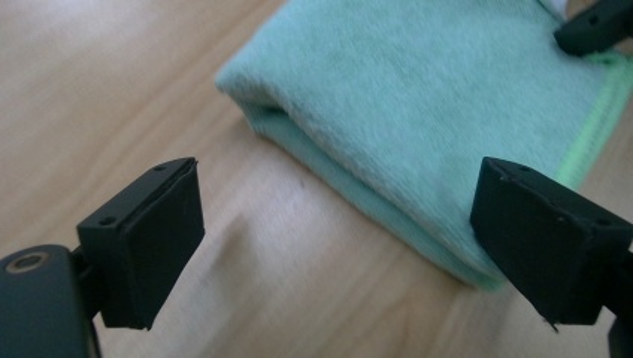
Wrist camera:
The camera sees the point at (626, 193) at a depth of twelve centimetres.
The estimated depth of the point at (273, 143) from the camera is thirteen centimetres.
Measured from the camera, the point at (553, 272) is seven centimetres away.
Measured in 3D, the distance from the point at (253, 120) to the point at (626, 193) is fifteen centimetres.
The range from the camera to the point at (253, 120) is thirteen centimetres.
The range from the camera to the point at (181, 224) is nine centimetres.
